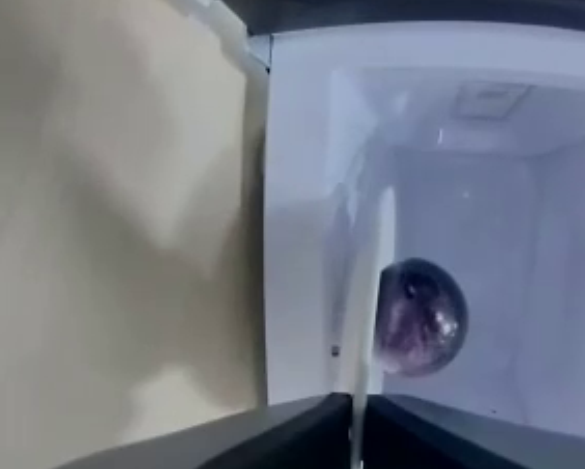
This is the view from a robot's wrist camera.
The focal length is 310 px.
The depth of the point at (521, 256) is 0.312 m.
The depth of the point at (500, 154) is 0.306 m.
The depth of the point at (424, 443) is 0.062 m.
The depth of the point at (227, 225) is 0.152 m.
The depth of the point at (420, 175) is 0.356 m.
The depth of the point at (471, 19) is 0.091 m.
